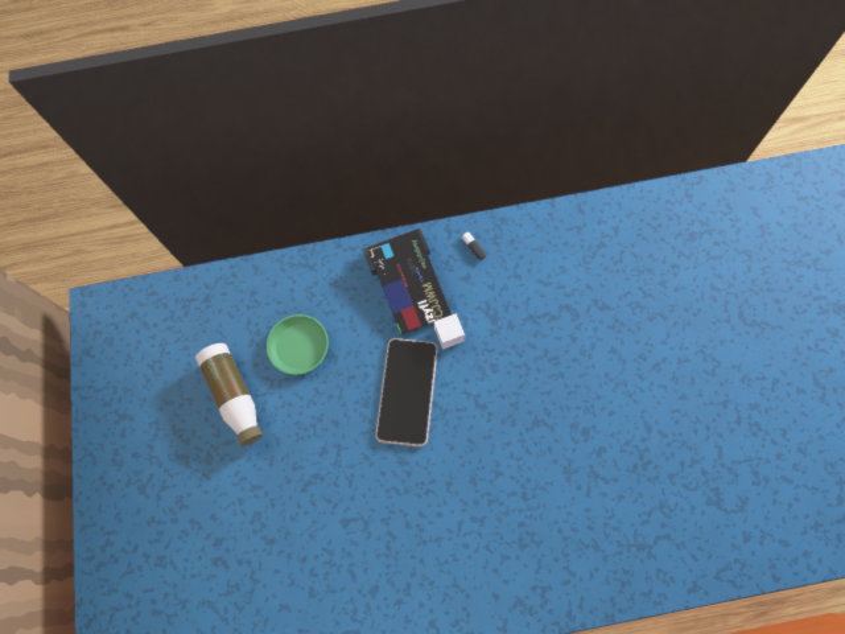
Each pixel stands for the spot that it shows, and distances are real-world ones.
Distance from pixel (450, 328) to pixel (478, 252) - 127 millimetres
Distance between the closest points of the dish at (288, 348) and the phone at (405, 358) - 80 millimetres
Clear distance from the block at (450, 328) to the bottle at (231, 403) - 261 millimetres
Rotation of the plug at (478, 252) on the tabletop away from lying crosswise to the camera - 56 deg
